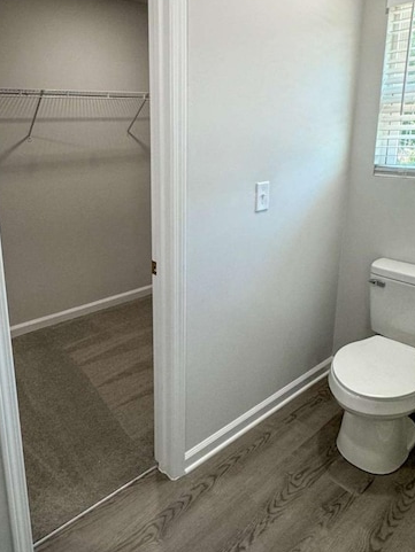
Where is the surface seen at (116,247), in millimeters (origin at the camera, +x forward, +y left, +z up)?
(3359, 799, 266)

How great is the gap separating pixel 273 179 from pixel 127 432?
4.80ft

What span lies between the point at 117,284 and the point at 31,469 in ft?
5.88

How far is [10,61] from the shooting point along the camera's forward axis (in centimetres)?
232

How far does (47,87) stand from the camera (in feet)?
8.34

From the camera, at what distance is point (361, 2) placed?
1.98 metres

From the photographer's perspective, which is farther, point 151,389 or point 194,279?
point 151,389

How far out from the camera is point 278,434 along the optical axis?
2205 mm

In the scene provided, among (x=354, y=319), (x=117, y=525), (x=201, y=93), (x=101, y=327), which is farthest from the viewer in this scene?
(x=101, y=327)

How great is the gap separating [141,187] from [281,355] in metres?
1.87

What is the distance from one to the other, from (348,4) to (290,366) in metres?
1.91

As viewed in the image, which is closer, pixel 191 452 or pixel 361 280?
pixel 191 452

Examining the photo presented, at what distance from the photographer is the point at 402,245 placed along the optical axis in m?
2.21

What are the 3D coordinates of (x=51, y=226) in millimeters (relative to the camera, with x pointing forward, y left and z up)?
(2838, 1184, 382)

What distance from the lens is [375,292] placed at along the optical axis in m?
2.24

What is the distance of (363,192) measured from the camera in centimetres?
228

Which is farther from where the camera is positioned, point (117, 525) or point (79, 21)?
point (79, 21)

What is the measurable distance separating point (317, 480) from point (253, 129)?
5.10 feet

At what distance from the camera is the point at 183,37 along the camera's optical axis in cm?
126

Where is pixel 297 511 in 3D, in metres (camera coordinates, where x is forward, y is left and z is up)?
(1.82, -0.34, -0.92)

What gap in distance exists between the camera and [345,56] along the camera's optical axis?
200 centimetres

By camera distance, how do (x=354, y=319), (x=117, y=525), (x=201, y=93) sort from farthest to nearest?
(x=354, y=319) > (x=117, y=525) > (x=201, y=93)

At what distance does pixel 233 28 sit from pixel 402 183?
3.95 ft
